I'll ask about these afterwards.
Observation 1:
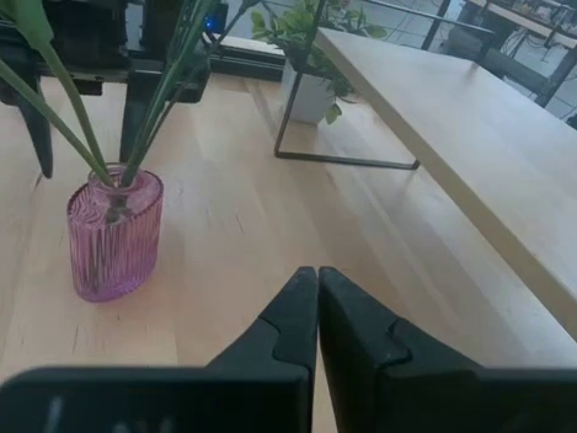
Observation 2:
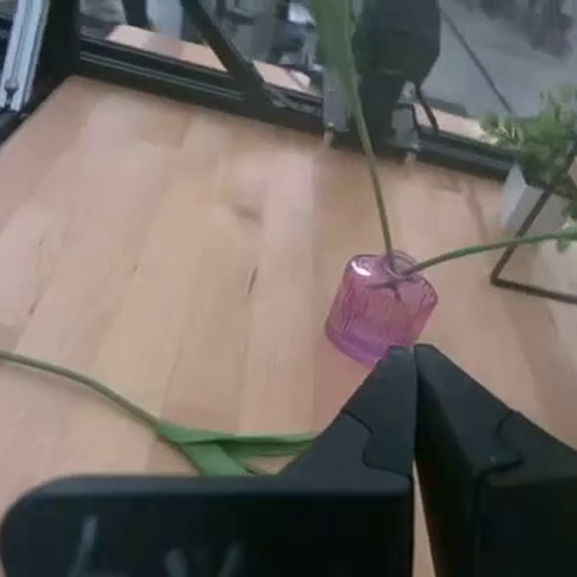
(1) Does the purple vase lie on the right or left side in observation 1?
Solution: left
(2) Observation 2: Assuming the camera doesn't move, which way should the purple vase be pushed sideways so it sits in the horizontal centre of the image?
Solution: left
